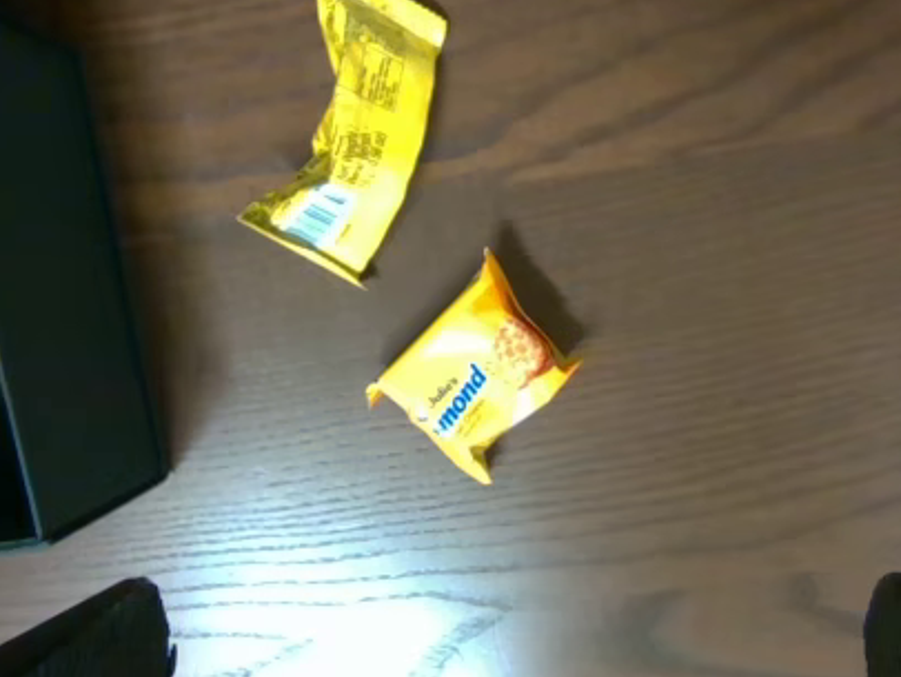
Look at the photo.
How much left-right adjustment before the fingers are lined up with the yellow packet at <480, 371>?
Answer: 1.1 cm left
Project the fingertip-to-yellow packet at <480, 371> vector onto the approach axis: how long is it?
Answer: 17.8 cm
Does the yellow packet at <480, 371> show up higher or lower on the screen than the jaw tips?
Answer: higher
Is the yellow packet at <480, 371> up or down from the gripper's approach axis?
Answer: down
